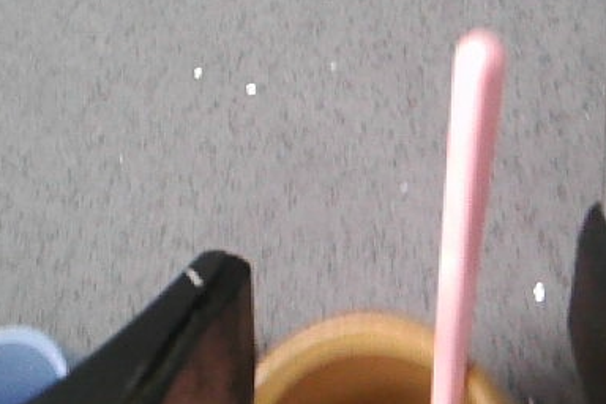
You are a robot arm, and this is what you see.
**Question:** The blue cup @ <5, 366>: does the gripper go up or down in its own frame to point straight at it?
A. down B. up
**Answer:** A

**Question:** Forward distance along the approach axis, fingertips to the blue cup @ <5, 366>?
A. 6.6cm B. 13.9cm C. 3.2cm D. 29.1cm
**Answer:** B

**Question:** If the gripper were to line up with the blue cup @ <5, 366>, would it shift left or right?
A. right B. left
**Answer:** B

